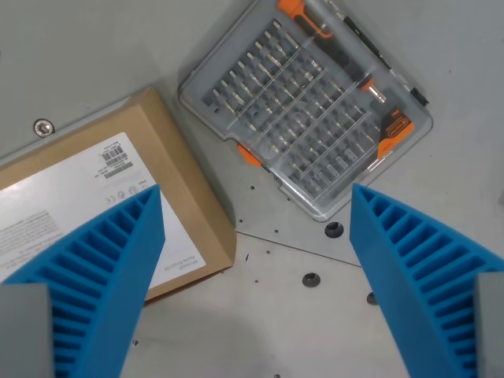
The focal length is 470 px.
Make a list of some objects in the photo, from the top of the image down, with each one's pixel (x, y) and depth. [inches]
1. clear plastic screwdriver set: [302, 92]; 15.0 in
2. brown cardboard box: [147, 123]; 13.6 in

